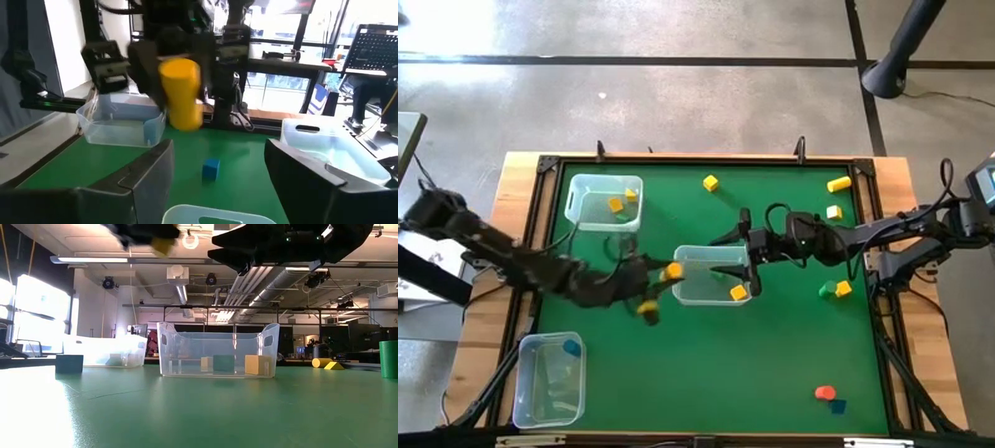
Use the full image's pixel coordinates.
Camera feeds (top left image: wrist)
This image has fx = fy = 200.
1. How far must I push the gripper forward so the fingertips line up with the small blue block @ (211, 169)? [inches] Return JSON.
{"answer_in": 9.4}
